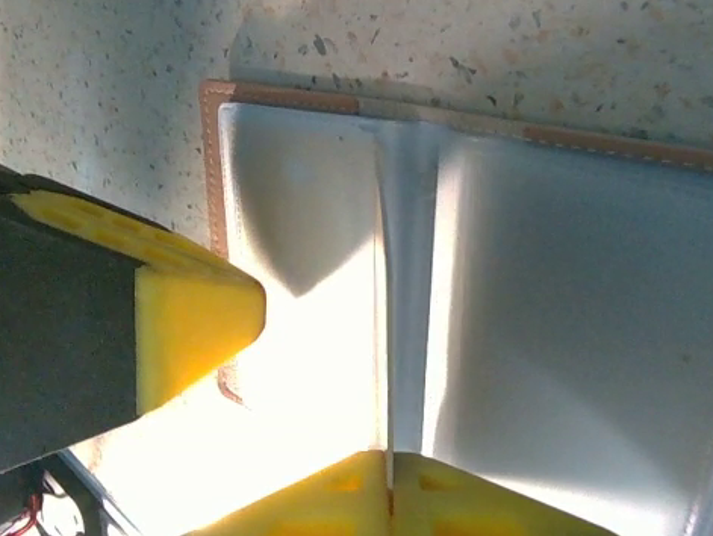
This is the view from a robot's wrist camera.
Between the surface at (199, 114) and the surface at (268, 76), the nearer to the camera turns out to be the surface at (268, 76).
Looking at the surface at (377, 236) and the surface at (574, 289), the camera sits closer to the surface at (574, 289).
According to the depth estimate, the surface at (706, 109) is 9 centimeters from the camera.
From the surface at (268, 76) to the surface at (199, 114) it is 4 centimeters.
